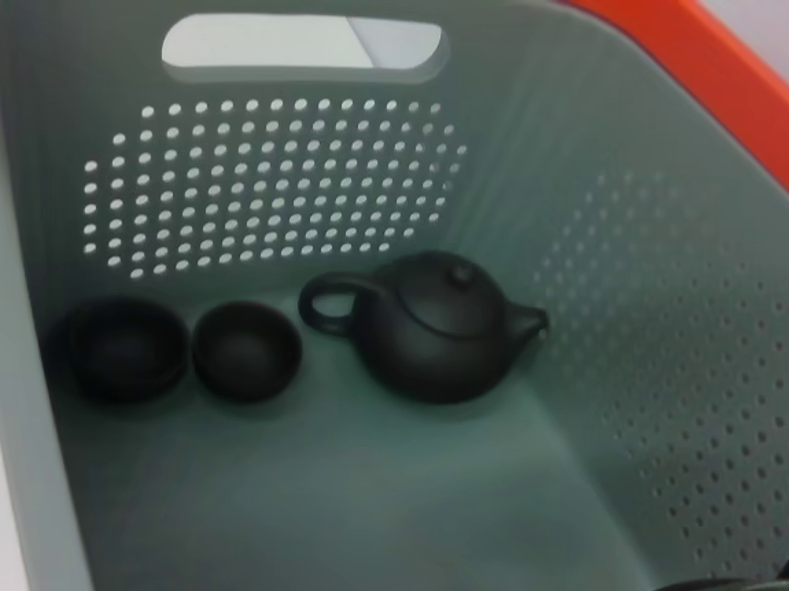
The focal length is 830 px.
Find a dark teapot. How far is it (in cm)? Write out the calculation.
Pixel: (435, 329)
Endpoints: (356, 274), (504, 374)
Apparent size = sqrt((504 - 356)^2 + (374 - 274)^2) = 179 px
Real size: about 8.4 cm
Depth = focal length * real size / apparent size = 830 * 8.4 / 179 = 38.9 cm
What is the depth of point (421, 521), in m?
0.357
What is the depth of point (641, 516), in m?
0.370
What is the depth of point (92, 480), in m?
0.330
